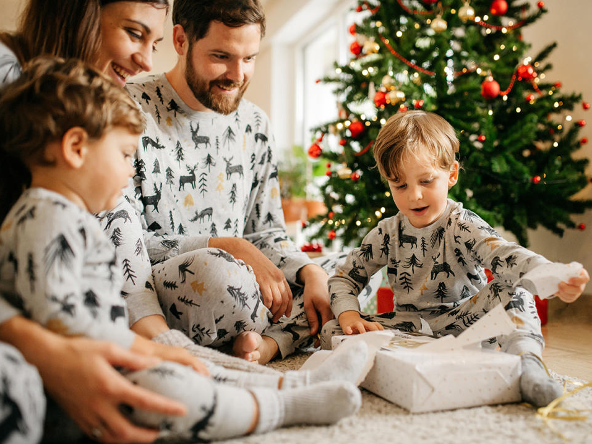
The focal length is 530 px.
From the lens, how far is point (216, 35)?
58.8 inches

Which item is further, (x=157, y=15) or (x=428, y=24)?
(x=428, y=24)

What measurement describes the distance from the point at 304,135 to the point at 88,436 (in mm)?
4968

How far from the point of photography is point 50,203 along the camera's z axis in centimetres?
77

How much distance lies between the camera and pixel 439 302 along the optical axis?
137 centimetres

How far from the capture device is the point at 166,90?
157 cm

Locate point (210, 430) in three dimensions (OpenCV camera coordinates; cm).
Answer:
(-12, 29, 74)

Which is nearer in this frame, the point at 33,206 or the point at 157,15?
the point at 33,206

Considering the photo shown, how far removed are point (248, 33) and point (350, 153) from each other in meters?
0.84

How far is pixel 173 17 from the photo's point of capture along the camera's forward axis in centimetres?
164

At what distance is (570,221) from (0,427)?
2045mm

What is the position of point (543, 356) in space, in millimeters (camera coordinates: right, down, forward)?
(676, 367, 1459)

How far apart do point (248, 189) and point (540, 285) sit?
95 cm

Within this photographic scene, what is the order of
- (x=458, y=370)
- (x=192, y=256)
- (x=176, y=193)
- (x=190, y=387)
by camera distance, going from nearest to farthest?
(x=190, y=387), (x=458, y=370), (x=192, y=256), (x=176, y=193)

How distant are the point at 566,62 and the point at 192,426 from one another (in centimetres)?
222

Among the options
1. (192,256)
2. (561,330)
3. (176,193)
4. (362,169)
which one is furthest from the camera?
(362,169)

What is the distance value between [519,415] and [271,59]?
517 cm

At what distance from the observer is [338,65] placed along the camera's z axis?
7.73 feet

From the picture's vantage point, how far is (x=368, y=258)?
146 cm

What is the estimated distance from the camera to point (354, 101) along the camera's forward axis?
7.90ft

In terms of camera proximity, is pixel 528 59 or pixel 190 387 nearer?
pixel 190 387

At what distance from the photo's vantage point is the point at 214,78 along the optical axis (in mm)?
1509

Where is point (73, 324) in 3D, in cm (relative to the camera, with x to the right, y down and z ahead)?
(-30, 14, 72)
